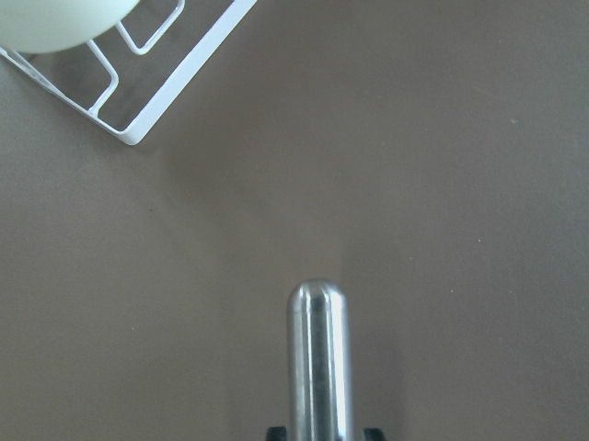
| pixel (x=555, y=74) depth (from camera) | 23 cm |
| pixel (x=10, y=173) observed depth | 24 cm |
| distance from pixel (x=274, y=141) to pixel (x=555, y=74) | 15 cm |
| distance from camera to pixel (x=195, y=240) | 22 cm |
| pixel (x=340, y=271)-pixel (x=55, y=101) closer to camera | pixel (x=340, y=271) |
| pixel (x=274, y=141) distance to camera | 23 cm |
